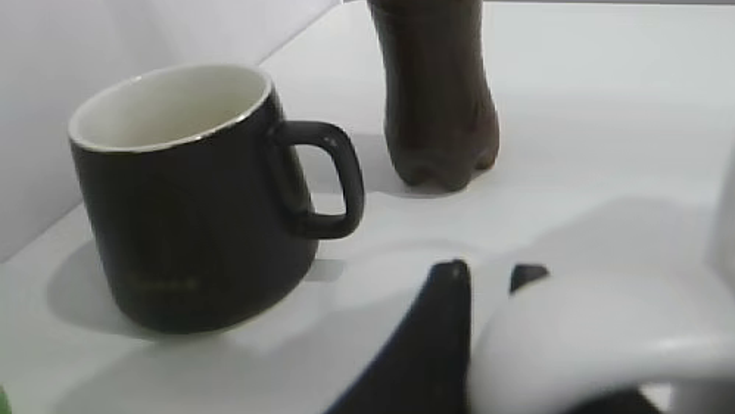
Measured across, the black mug near (190, 196) comes to 10.7 cm.
The direct distance between the black mug near (190, 196) and the cola bottle near (436, 41) works out to 12.9 cm.
Checking the cola bottle near (436, 41) against the black mug near (190, 196), the farther from the camera turns out to be the cola bottle.
